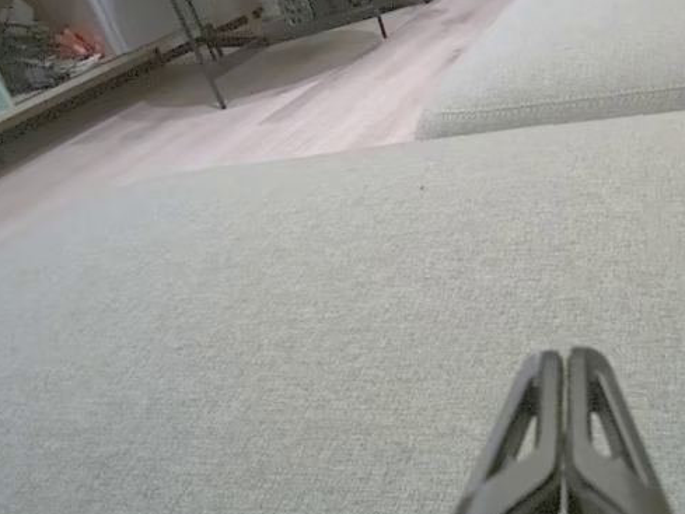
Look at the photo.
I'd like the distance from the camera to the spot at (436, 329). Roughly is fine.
30 centimeters
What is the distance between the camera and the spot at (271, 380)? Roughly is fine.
31 centimeters
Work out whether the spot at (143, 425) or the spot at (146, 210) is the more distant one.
the spot at (146, 210)
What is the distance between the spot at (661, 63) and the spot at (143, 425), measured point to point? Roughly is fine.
53 centimeters
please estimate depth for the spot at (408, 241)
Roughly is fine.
37 centimeters
